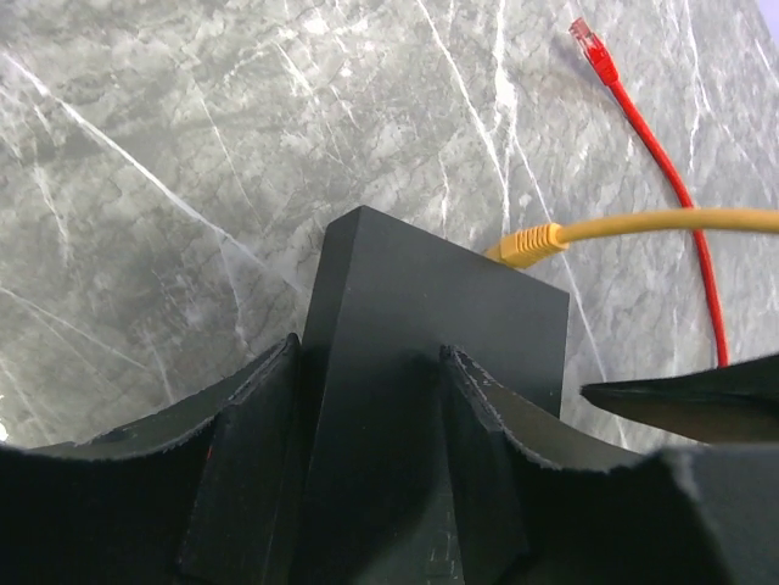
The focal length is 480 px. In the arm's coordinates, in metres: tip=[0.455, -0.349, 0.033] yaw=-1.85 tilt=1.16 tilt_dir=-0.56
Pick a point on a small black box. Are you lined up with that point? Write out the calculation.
Small black box: at (426, 305)
Going straight down, the gripper lands at: (368, 352)
Offset right in the picture ≈ 0.016 m
Offset up in the picture ≈ 0.015 m
Picture right, in the arm's axes = (cos(yaw), sin(yaw)) = (cos(-1.85), sin(-1.85)) = (-0.276, -0.961)
Picture up, in the arm's axes = (-sin(yaw), cos(yaw)) = (0.961, -0.276)
Move = offset right * picture right + offset up * picture up = 0.016 * (-0.276, -0.961) + 0.015 * (0.961, -0.276) = (0.010, -0.020) m
Target = tip + move = (0.455, -0.349) + (0.010, -0.020) = (0.465, -0.369) m
Distance to move = sqrt(0.010^2 + (-0.020)^2) = 0.022 m
Lined up (within 0.02 m)? 0.022 >= 0.02, so no
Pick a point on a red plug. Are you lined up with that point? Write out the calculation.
Red plug: at (587, 34)
Going straight down, the gripper lands at: (368, 352)
Offset right in the picture ≈ 0.137 m
Offset up in the picture ≈ 0.180 m
Picture right, in the arm's axes = (cos(yaw), sin(yaw)) = (cos(-1.85), sin(-1.85)) = (-0.276, -0.961)
Picture up, in the arm's axes = (-sin(yaw), cos(yaw)) = (0.961, -0.276)
Move = offset right * picture right + offset up * picture up = 0.137 * (-0.276, -0.961) + 0.180 * (0.961, -0.276) = (0.135, -0.181) m
Target = tip + move = (0.455, -0.349) + (0.135, -0.181) = (0.590, -0.530) m
Distance to move = sqrt(0.135^2 + (-0.181)^2) = 0.226 m
Lined up (within 0.02 m)? 0.226 >= 0.02, so no
